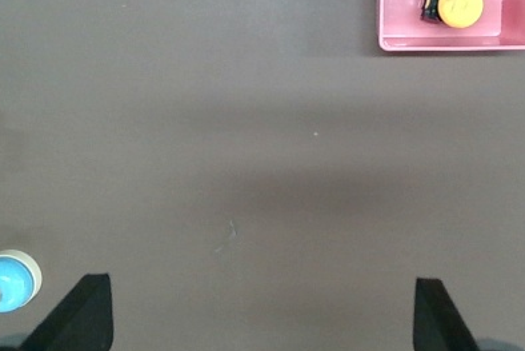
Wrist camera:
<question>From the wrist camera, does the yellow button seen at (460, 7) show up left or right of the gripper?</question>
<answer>The answer is right.</answer>
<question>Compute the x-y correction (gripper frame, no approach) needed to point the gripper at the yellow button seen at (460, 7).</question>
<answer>It's 15.1 cm right and 10.9 cm up in the gripper's frame.</answer>
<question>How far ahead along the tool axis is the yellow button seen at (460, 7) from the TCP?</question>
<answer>29.5 cm forward.</answer>
